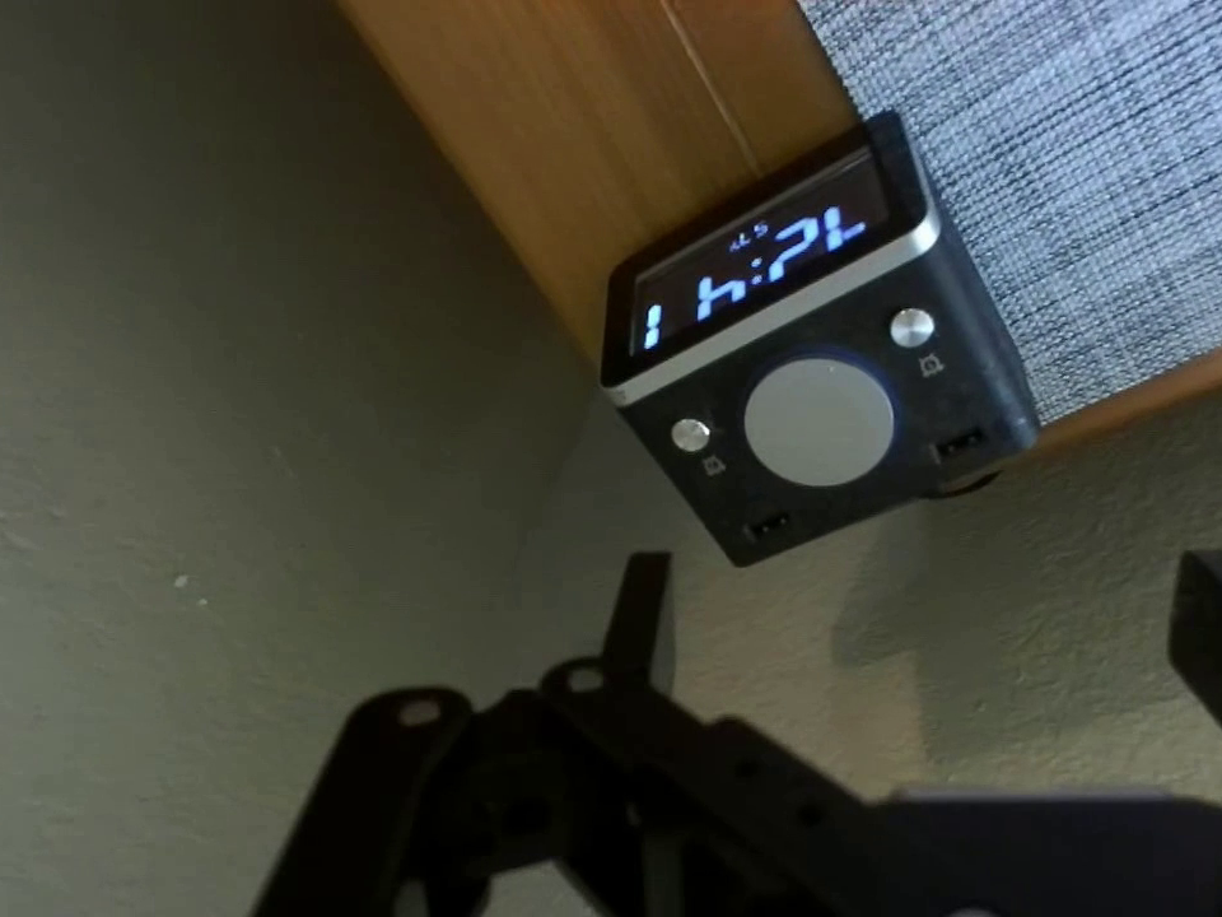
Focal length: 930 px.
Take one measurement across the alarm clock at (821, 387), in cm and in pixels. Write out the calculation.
Actual size: about 10.4 cm
Endpoints: (725, 203), (886, 511)
Apparent size = sqrt((886 - 725)^2 + (511 - 203)^2) = 348 px
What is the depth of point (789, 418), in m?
0.247
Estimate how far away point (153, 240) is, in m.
0.454
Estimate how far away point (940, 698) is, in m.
0.365
